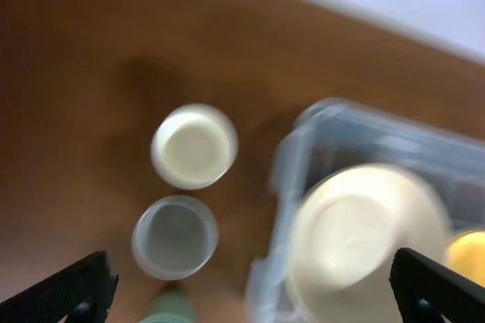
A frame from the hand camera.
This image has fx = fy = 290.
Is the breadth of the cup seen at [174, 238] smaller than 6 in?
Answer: yes
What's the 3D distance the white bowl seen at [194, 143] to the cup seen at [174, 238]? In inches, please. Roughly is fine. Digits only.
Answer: 5
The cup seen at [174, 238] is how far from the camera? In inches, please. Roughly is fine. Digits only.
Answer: 14
